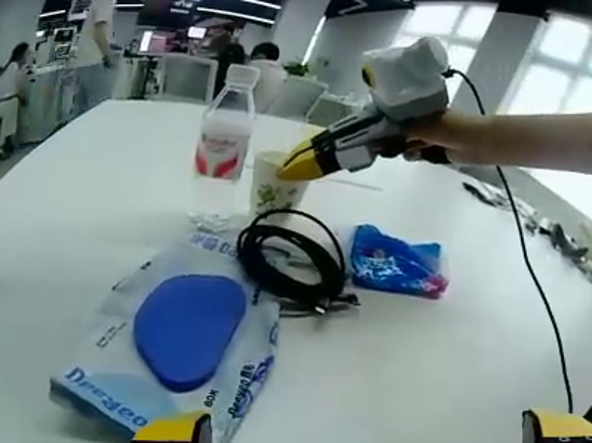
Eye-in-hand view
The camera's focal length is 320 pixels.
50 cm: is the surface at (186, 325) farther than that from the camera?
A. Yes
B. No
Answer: B. No
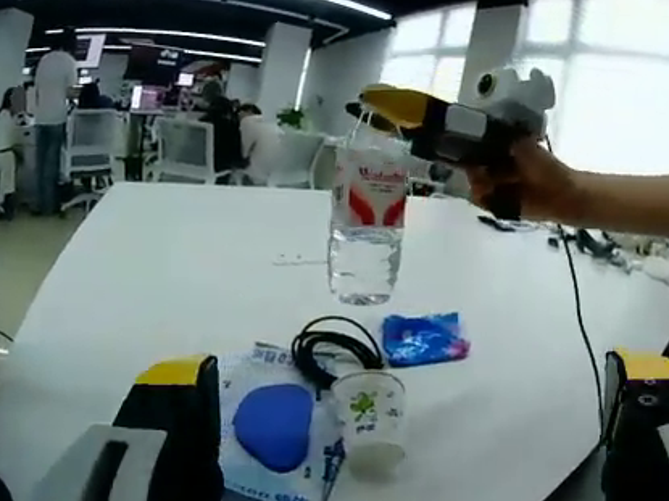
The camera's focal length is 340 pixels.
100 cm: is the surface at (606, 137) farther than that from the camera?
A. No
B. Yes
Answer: B. Yes
